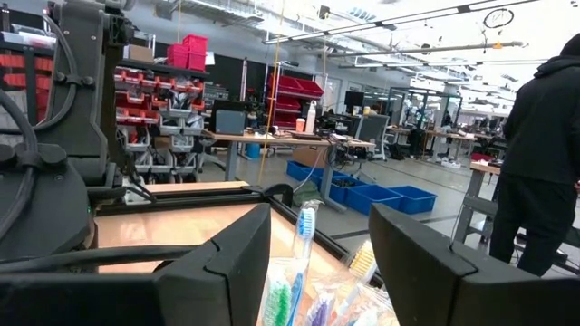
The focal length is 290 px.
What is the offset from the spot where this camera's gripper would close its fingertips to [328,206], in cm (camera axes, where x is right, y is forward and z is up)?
(40.2, 314.9, -44.3)

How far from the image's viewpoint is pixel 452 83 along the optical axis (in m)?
5.604

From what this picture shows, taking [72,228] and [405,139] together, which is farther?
[405,139]

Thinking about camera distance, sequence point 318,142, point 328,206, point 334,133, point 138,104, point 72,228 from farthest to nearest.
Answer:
point 334,133 > point 328,206 > point 318,142 > point 138,104 > point 72,228

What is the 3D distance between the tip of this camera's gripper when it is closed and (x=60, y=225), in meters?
0.160

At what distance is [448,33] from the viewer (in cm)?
502.8

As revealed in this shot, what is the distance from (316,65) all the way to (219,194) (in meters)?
5.190

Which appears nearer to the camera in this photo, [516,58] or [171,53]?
[171,53]

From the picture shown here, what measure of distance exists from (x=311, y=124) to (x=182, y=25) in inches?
121.87

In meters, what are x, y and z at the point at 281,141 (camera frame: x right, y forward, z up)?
(-0.085, 2.528, 0.195)

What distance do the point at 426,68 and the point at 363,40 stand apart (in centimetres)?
138.3

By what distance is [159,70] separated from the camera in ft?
6.644

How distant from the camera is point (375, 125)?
3.775 m

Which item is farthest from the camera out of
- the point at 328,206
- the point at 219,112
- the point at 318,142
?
the point at 328,206

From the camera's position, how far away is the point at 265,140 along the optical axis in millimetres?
2423

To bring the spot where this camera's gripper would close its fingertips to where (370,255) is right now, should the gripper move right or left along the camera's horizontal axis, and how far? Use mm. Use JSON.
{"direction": "right", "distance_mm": 52}

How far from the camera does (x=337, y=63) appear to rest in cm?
554.2

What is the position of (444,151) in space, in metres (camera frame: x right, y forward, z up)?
(2.998, 5.707, 0.250)

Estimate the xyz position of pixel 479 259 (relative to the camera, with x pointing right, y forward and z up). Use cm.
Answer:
(4.2, 6.4, -2.1)

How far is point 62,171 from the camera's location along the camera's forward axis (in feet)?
0.611

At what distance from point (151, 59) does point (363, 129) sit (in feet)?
8.425

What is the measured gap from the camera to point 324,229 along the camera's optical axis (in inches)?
105.15

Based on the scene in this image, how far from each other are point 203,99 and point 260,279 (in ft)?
7.641

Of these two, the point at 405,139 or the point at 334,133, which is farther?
the point at 405,139

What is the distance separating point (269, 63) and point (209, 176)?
2.763m

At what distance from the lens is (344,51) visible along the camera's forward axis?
5.448m

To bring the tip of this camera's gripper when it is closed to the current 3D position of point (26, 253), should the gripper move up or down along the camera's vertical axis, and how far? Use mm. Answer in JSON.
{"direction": "down", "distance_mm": 30}
